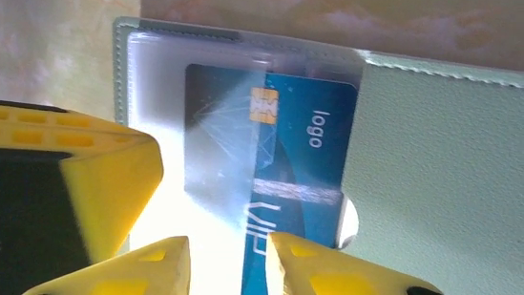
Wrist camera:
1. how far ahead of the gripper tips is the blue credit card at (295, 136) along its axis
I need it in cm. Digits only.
3
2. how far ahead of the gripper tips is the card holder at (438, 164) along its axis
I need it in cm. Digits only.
1
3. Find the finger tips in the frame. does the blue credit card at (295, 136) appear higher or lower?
Higher.
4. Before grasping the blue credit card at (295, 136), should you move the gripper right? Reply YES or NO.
YES.
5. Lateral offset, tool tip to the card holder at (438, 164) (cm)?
5 right
